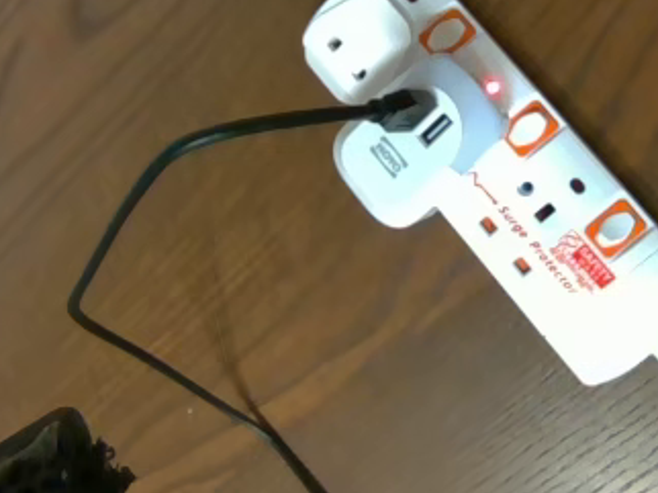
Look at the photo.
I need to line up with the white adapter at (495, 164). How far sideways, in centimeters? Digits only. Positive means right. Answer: +3.7
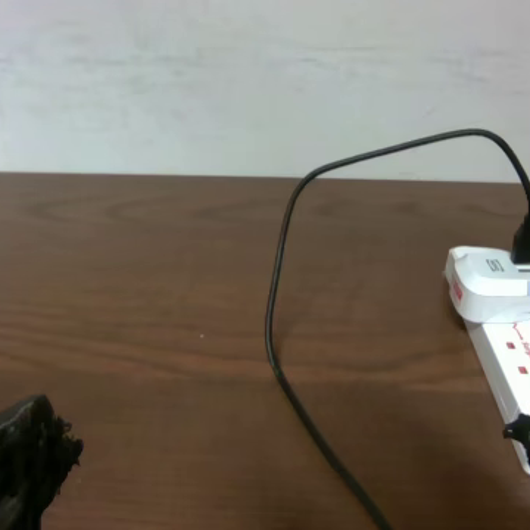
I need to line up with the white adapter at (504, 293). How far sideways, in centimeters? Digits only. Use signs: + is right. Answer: +14.2
